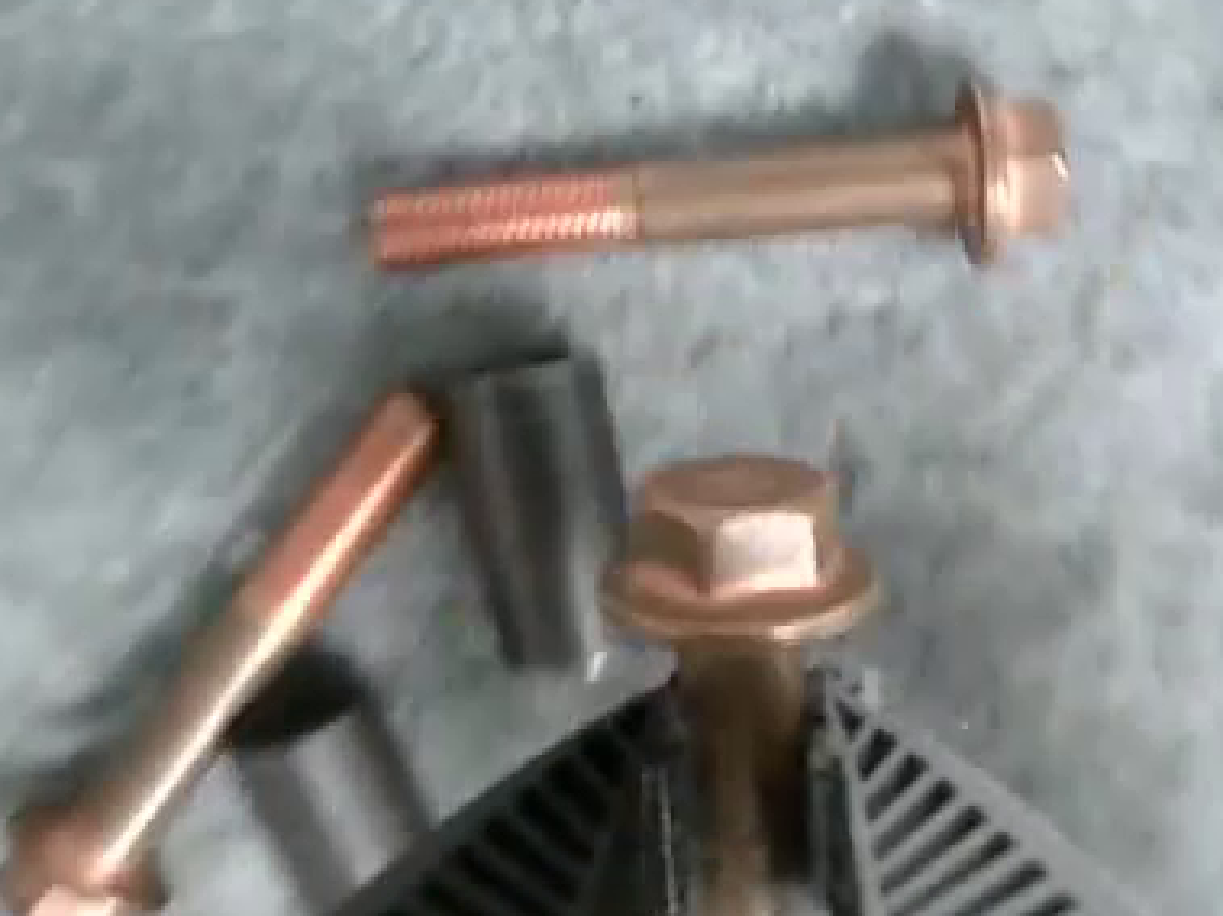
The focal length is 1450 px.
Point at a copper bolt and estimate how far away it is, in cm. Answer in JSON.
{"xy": [982, 175], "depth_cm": 15.1}
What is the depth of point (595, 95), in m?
0.159
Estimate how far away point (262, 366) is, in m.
0.162
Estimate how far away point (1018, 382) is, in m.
0.170
